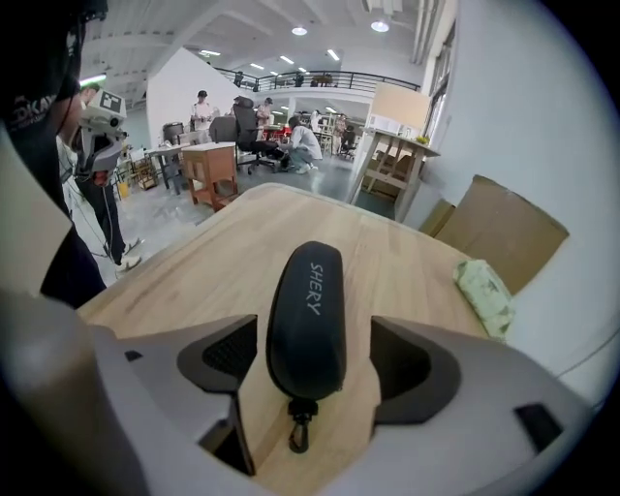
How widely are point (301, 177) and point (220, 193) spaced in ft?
3.733

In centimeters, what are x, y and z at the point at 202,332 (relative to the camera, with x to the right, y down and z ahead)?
(-6.1, 5.0, 6.5)

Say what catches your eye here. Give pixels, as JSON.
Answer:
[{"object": "crumpled green cloth", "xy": [482, 290]}, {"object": "case", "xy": [308, 319]}]

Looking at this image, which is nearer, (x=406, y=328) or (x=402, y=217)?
(x=406, y=328)

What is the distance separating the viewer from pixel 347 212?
1.208 ft

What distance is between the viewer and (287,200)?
0.378m

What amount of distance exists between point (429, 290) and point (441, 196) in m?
1.047

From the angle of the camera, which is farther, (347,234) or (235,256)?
(347,234)

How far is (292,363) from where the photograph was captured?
0.086m

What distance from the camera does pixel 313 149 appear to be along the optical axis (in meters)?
1.888

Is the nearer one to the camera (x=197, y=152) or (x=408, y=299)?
(x=408, y=299)

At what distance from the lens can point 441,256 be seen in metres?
0.286

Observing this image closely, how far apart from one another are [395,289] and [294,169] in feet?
8.052

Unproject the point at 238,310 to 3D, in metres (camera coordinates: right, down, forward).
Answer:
(-0.080, 0.075, 0.149)

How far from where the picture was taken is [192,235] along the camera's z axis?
0.230 metres

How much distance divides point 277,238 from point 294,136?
7.273ft

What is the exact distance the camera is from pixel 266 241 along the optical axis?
0.804 feet

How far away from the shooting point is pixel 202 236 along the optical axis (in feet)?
0.761
